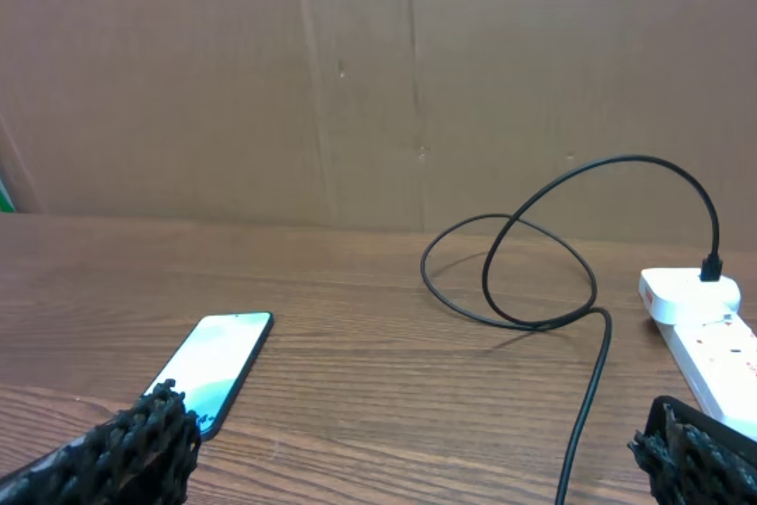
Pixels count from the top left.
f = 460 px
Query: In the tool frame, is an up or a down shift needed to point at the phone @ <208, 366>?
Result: down
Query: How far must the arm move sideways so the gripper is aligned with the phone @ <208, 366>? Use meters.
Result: 0.190 left
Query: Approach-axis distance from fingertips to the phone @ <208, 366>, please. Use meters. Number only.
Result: 0.241
